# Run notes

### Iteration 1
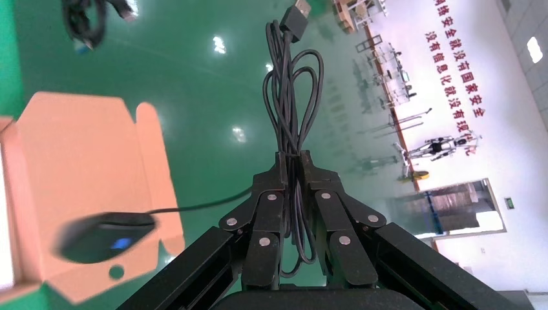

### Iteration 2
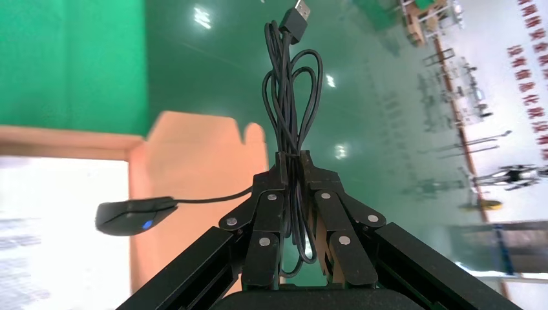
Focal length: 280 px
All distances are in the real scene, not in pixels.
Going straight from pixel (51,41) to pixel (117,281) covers 34.0 cm.
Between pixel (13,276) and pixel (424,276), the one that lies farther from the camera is pixel (13,276).
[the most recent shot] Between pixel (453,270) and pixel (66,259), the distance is 41.5 cm.
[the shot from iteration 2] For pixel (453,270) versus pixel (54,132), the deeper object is pixel (54,132).
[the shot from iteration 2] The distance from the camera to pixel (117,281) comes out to 37.2 cm.
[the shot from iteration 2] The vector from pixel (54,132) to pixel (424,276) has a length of 38.2 cm.
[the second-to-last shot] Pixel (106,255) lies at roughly 43.4 cm from the camera.
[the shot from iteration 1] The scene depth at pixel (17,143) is 38.9 cm.
